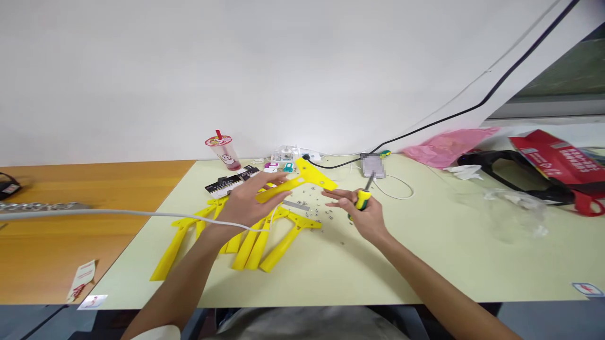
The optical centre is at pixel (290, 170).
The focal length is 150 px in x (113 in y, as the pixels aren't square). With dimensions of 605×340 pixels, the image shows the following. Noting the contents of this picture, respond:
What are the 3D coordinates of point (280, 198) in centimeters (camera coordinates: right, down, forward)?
(-1.8, 6.8, 27.1)

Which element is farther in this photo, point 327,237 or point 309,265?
point 327,237

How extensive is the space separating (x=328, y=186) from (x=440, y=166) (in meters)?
0.639

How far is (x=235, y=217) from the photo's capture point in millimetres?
227

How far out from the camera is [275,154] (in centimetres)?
65.6

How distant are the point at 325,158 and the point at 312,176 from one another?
0.432 metres

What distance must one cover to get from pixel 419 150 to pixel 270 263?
770mm

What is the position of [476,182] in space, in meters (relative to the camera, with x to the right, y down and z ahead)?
(0.666, 0.059, 0.534)

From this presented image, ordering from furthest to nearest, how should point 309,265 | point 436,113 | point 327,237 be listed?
1. point 436,113
2. point 327,237
3. point 309,265

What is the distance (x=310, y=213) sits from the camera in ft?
1.503

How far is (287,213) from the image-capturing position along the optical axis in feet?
1.456

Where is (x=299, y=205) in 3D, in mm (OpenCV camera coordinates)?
(28, 149, 484)

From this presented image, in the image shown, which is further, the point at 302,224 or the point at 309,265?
the point at 302,224

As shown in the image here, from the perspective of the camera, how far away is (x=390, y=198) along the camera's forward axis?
1.655 feet

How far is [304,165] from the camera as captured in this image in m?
0.285

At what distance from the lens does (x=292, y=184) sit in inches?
11.36

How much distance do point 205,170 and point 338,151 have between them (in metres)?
0.586

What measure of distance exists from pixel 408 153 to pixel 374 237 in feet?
1.920

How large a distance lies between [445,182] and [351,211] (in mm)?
513

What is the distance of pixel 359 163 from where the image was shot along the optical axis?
62.5cm

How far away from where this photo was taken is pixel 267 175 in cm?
24.5

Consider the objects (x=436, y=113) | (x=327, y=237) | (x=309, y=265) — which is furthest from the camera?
(x=436, y=113)
